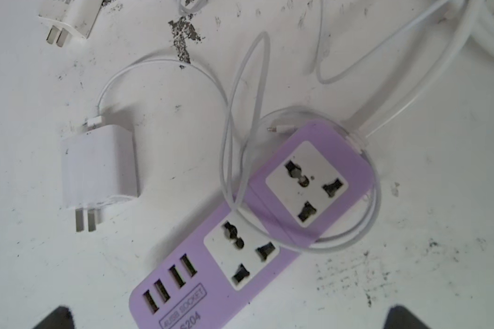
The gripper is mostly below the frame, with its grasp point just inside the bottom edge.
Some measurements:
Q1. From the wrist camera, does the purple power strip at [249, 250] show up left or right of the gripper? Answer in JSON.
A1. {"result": "right"}

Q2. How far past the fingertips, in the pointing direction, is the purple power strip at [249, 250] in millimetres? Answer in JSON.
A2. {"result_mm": 71}

